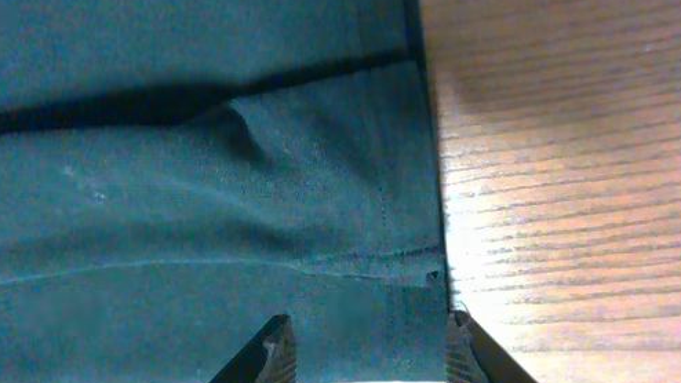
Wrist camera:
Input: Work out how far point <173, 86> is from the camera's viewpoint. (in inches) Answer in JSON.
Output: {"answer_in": 6.4}
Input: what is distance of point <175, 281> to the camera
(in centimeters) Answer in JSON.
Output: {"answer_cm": 18.6}
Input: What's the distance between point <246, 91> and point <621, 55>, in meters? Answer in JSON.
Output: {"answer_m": 0.124}
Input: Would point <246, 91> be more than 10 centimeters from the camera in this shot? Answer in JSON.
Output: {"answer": true}
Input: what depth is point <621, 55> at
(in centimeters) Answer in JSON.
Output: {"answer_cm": 13.4}
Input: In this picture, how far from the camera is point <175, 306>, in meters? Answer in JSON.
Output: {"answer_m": 0.189}
